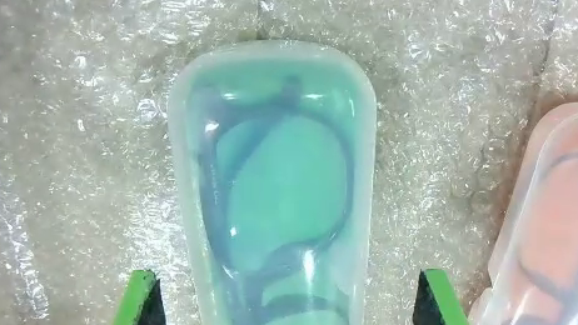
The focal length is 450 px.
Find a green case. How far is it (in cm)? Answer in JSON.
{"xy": [275, 235], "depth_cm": 13.9}
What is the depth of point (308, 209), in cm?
13.8
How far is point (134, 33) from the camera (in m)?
0.136
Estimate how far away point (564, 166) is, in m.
0.135
